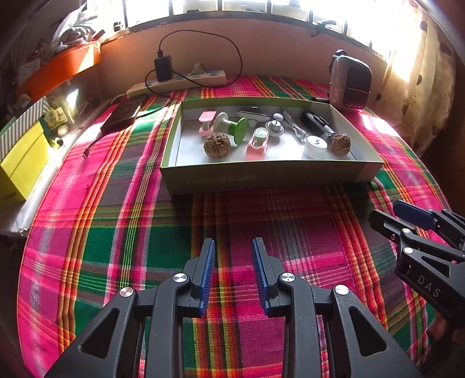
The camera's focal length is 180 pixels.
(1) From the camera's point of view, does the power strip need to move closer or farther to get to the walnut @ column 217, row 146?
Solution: closer
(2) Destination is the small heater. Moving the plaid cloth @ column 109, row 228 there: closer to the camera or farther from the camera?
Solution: farther
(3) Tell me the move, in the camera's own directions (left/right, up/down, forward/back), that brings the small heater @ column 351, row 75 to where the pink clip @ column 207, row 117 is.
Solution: 274 mm left, 148 mm down and 32 mm back
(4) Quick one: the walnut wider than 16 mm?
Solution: yep
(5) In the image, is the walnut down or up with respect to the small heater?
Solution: down
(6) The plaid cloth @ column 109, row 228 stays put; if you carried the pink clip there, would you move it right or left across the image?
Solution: left
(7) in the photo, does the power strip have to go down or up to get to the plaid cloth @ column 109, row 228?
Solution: down
